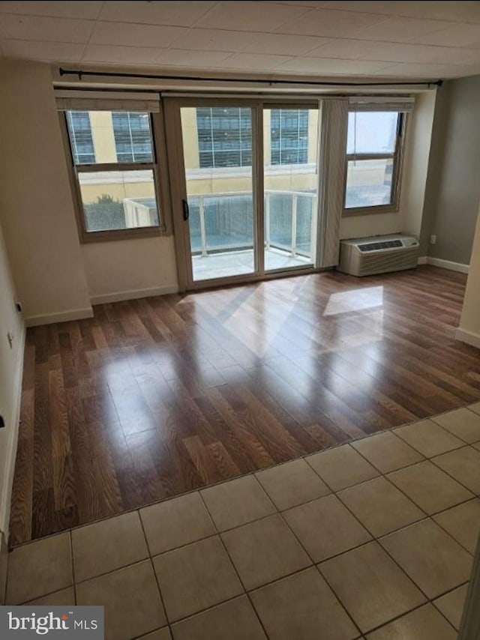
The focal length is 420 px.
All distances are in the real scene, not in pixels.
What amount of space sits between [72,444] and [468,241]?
205 inches

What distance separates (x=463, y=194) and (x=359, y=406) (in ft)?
13.1

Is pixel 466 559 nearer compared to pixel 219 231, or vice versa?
pixel 466 559

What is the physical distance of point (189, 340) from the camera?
376 cm

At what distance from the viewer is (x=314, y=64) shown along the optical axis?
387 centimetres

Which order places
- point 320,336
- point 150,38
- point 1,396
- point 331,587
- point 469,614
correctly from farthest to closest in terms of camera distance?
point 320,336
point 150,38
point 1,396
point 331,587
point 469,614

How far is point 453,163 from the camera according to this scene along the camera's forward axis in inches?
213

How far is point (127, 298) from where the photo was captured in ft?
16.0

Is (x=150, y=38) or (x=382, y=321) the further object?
(x=382, y=321)

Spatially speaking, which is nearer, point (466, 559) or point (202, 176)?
point (466, 559)

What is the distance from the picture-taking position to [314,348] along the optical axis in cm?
353

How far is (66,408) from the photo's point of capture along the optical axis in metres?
2.81

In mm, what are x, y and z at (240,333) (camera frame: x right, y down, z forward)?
(3, 121, 3879)

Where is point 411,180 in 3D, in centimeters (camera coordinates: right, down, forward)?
(240, -194, 588)

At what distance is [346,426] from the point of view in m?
2.51

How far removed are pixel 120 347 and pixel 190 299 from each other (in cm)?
137

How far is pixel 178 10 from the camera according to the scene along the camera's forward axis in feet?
7.34

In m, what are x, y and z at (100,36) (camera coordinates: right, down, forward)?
(-0.90, -1.84, 2.72)

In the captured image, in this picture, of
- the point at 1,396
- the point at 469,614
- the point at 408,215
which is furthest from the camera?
the point at 408,215

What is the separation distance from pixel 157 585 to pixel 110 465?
79 cm

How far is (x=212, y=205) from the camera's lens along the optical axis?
5.10m

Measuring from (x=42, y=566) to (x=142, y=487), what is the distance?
530mm

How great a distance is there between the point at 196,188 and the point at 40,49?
7.05 ft
